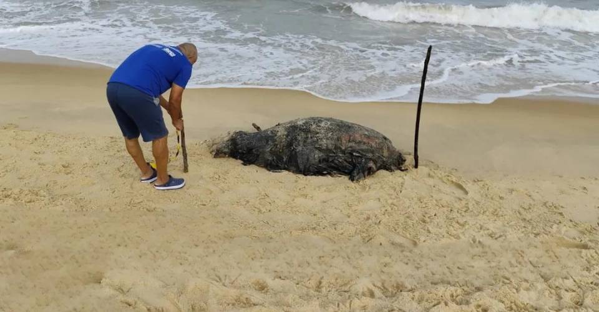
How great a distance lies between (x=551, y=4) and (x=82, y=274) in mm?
14764

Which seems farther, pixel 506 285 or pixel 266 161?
pixel 266 161

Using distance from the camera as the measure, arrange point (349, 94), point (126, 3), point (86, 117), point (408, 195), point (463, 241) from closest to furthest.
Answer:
1. point (463, 241)
2. point (408, 195)
3. point (86, 117)
4. point (349, 94)
5. point (126, 3)

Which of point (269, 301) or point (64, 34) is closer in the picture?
point (269, 301)

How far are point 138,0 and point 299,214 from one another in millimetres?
11097

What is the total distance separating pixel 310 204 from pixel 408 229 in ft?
2.69

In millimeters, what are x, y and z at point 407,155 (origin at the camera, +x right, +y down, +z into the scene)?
(1190, -3, 4660)

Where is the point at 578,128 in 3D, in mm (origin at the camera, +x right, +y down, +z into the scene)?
(3616, -360, 5504)

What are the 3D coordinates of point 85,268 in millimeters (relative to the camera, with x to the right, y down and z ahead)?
(-1297, 678, 2566)

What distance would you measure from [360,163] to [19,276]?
112 inches

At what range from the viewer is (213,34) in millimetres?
9312

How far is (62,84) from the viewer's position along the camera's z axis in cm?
632

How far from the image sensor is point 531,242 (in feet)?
10.2

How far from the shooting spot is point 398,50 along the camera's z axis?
8500 mm

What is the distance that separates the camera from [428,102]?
612cm

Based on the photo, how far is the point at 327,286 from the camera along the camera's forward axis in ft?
8.50

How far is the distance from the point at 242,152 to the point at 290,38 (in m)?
5.32

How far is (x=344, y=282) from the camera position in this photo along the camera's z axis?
263 cm

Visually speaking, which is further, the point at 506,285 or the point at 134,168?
the point at 134,168

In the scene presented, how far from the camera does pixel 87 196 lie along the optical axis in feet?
11.2

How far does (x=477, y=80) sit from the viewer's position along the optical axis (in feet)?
23.0

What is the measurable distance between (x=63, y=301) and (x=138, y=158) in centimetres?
154

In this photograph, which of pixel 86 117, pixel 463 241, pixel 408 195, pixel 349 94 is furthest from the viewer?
pixel 349 94
